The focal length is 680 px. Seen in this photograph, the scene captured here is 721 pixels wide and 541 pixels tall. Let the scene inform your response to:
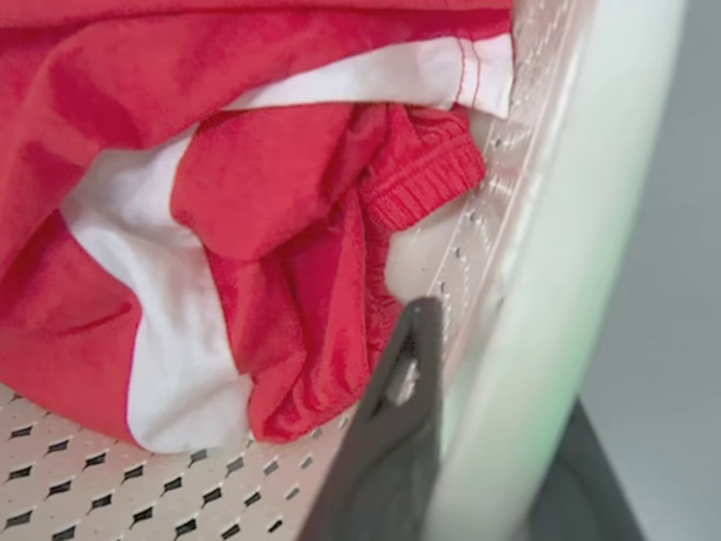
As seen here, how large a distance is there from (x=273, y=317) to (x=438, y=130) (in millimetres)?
74

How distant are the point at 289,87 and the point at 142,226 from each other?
0.056m

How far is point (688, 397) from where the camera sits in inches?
14.05

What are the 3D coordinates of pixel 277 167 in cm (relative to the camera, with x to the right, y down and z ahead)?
(-2.2, -2.8, 18.9)

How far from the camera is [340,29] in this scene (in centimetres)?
19.0

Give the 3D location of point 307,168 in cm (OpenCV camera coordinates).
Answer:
(-1.4, -2.8, 18.8)

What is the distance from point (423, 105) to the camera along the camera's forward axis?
203 mm

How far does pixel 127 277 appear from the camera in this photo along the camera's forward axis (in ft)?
0.627

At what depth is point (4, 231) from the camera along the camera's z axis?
0.590ft

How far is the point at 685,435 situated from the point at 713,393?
2.9cm

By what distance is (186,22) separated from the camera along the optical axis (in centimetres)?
18.4

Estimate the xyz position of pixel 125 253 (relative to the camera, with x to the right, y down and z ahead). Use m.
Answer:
(-0.062, -0.004, 0.190)

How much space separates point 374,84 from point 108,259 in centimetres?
8.7

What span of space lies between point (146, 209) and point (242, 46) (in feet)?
0.168

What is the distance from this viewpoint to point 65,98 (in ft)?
0.586

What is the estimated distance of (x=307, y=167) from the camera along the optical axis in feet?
0.618

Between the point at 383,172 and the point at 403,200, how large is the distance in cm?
1.0

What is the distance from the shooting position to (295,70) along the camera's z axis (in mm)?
191
